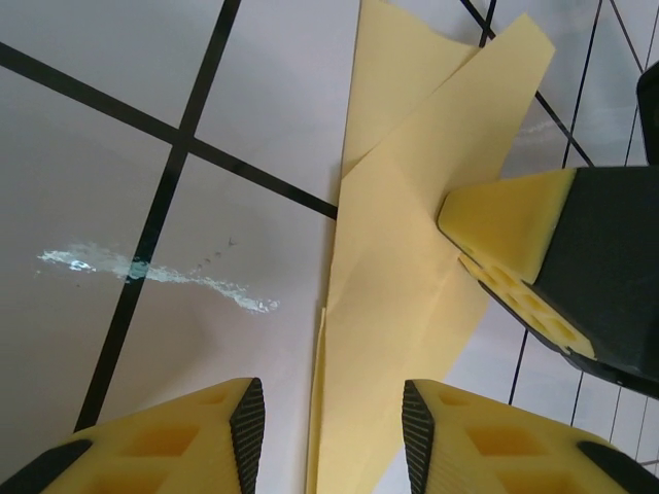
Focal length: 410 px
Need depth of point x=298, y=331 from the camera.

From the viewpoint of this photo, point x=298, y=331 is 0.122 meters away.

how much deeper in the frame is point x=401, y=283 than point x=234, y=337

The offset in depth of point x=401, y=283 relative to point x=234, y=337 is 0.040 meters.

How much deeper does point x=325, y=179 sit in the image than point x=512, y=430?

Subtracting the depth of point x=512, y=430 from that of point x=325, y=179 gives 0.056 meters.

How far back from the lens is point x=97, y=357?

Point x=97, y=357 has a depth from the camera of 0.088 meters.

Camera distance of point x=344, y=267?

The estimated depth of point x=344, y=267 from the camera is 0.131 meters.

